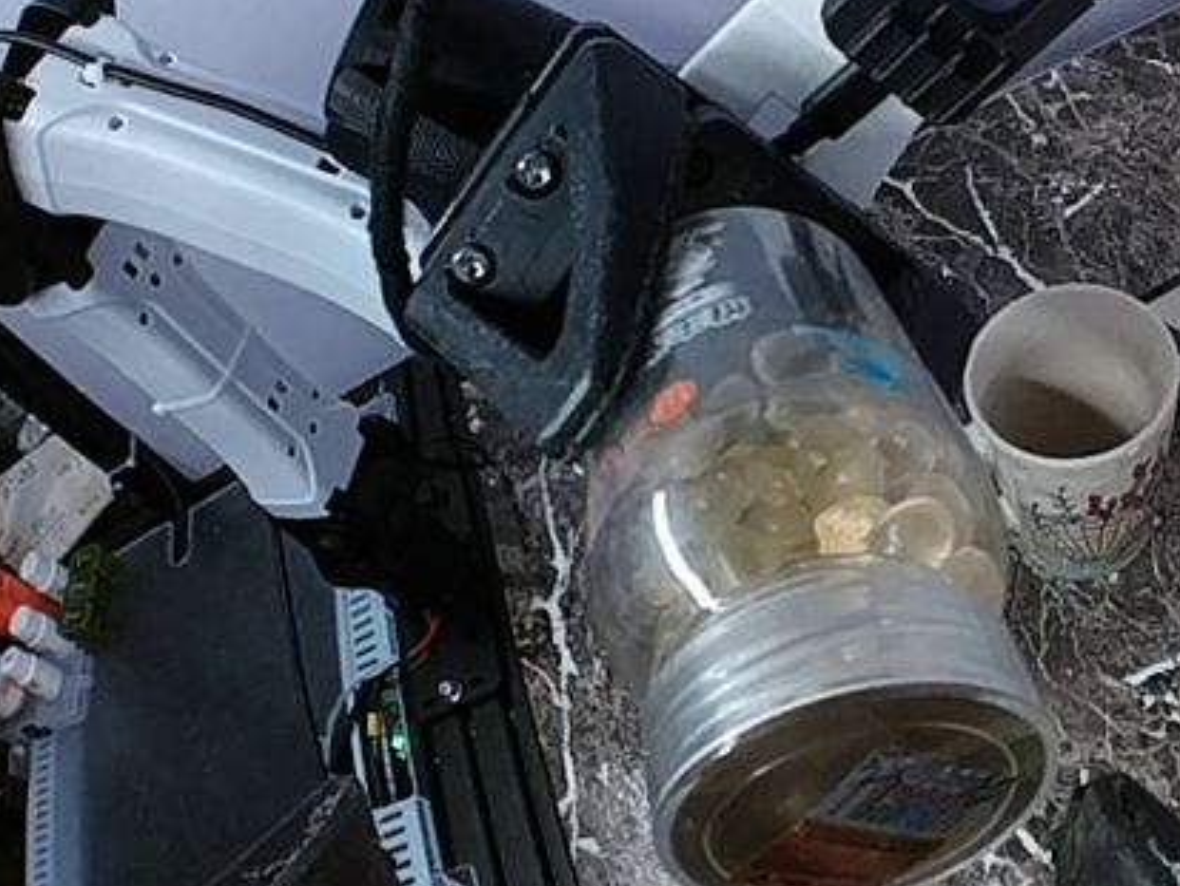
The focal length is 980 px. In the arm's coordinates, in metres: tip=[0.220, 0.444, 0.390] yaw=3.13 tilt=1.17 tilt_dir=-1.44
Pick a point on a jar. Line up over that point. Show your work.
Jar: at (805, 628)
Where the gripper would land: (726, 835)
Gap right in the image ~ 0.016 m
Gap up in the image ~ 0.013 m
Image right, in the arm's axes = (cos(yaw), sin(yaw)) = (cos(3.13), sin(3.13)) = (-1.000, 0.012)
Image up, in the arm's axes = (-sin(yaw), cos(yaw)) = (-0.012, -1.000)
Move = gap right * image right + gap up * image up = 0.016 * (-1.000, 0.012) + 0.013 * (-0.012, -1.000) = (-0.016, -0.013) m
New position = tip + move = (0.220, 0.444) + (-0.016, -0.013) = (0.204, 0.431) m
Distance to move = sqrt((-0.016)**2 + (-0.013)**2) = 0.021 m
Lined up to begin with (within 0.02 m)? 0.021 >= 0.02, so no
